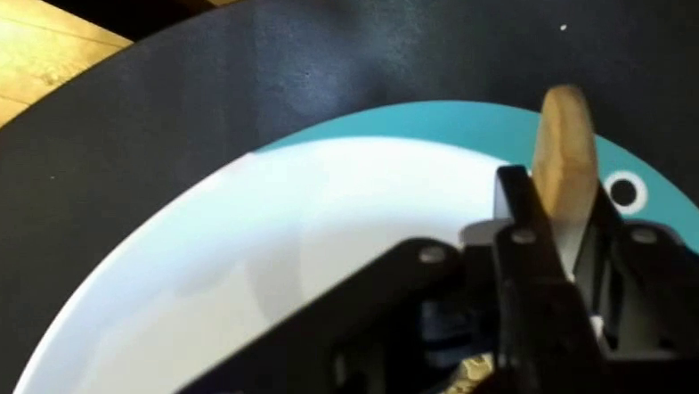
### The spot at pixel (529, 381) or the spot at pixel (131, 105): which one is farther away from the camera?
the spot at pixel (131, 105)

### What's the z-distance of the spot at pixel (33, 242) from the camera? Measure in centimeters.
45.4 cm

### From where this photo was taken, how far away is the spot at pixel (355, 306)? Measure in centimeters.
10.8 cm

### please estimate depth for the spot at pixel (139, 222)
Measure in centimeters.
43.7 cm

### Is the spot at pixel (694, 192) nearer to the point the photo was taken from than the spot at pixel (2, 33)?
yep

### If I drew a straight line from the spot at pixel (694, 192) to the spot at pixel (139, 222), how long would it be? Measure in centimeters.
33.9 cm

